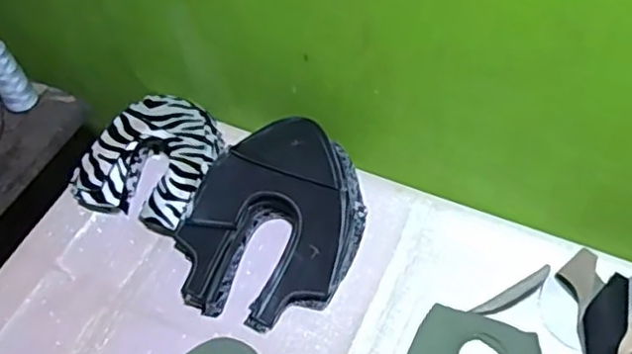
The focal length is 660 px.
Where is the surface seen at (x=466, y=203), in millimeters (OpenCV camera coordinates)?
(188, 33, 828)

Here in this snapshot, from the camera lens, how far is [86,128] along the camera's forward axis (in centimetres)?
101.2

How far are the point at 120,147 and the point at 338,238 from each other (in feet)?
1.01

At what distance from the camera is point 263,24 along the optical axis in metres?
0.76

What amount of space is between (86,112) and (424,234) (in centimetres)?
55.1

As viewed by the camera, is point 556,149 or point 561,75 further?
point 556,149

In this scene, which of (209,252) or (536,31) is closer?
(536,31)

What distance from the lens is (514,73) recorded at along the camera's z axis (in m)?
0.65

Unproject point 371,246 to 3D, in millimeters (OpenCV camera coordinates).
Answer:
(68, 85, 807)

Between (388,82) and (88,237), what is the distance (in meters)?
0.42

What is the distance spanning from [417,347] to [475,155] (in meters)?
0.23

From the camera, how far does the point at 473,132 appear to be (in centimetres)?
74.8

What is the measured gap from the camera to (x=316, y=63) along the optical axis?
2.482 ft

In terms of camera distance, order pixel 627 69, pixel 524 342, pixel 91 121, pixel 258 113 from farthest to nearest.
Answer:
pixel 91 121, pixel 258 113, pixel 524 342, pixel 627 69

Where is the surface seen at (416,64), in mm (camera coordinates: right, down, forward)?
(106, -119, 698)

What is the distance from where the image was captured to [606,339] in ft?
2.25

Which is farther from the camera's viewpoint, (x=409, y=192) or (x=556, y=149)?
(x=409, y=192)

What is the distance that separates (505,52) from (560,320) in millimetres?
304

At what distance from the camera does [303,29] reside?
726 mm

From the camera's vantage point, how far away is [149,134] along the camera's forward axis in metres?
0.85

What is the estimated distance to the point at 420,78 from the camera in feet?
2.34

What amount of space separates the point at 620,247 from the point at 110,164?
2.014 feet

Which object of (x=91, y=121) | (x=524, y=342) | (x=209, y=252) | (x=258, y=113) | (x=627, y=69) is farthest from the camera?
(x=91, y=121)
